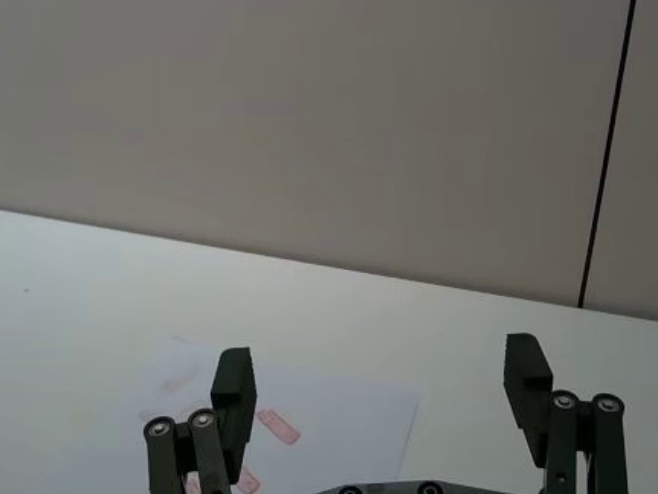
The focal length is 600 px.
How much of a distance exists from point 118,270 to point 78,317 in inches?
3.30

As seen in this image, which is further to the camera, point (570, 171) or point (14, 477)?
point (570, 171)

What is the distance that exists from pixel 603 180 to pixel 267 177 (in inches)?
12.48

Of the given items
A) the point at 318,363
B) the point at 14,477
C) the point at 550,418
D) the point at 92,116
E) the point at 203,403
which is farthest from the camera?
the point at 92,116

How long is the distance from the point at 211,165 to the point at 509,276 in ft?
1.050

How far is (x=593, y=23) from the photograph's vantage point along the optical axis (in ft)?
1.445

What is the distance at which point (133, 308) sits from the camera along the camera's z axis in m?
0.557

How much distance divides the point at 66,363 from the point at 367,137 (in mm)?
315

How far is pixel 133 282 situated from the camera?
59.8 cm

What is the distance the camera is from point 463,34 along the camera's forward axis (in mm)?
478

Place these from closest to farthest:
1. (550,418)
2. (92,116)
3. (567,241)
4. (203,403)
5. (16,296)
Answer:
(550,418)
(203,403)
(567,241)
(16,296)
(92,116)

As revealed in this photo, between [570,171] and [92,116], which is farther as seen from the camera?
[92,116]

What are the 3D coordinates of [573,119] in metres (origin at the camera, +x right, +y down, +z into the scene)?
(0.201, -0.105, 0.478)

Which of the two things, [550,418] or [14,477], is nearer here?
[550,418]

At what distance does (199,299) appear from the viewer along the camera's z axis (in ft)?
1.874

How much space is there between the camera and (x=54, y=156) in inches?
27.59

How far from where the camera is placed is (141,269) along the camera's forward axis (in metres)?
0.622

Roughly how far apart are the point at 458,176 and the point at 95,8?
1.294 ft

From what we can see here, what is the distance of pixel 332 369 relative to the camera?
0.482 meters

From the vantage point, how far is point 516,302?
0.555 m

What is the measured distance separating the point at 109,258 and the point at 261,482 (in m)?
0.345

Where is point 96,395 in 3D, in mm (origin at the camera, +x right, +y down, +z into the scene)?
(-170, 109, 459)

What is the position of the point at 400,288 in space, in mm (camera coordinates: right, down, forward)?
(70, 40, 582)
